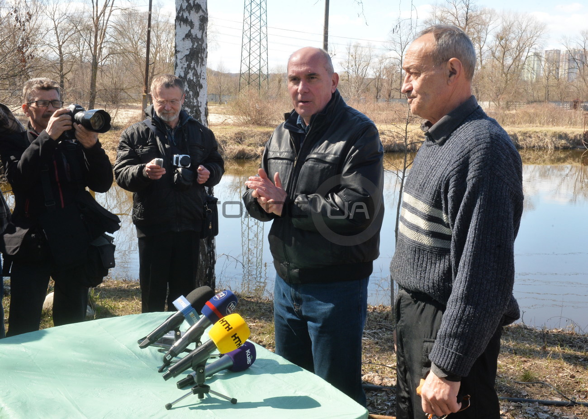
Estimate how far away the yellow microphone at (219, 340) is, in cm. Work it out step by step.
Opposite edges: (162, 375), (248, 326)
Real size across the view ~ 34.6 cm
Size in pixels = sqrt((248 - 162)**2 + (375 - 326)**2) = 99 px
Focal length ~ 500 px
Depth = focal length * real size / size in pixels = 500 * 34.6 / 99 = 174.7 cm
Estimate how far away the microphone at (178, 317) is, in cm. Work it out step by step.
Opposite edges: (143, 348), (208, 286)
Real size across the view ~ 37.4 cm
Size in pixels = sqrt((208 - 143)**2 + (348 - 286)**2) = 90 px
Depth = focal length * real size / size in pixels = 500 * 37.4 / 90 = 207.8 cm
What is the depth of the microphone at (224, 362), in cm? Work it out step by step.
Opposite edges: (179, 389), (254, 345)
Real size across the view ~ 33.9 cm
Size in pixels = sqrt((254 - 179)**2 + (389 - 345)**2) = 87 px
Depth = focal length * real size / size in pixels = 500 * 33.9 / 87 = 194.8 cm
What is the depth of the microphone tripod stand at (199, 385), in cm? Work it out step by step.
Opposite edges: (165, 406), (237, 400)
Real size across the view ~ 25.4 cm
Size in pixels = sqrt((237 - 165)**2 + (406 - 400)**2) = 72 px
Depth = focal length * real size / size in pixels = 500 * 25.4 / 72 = 176.4 cm
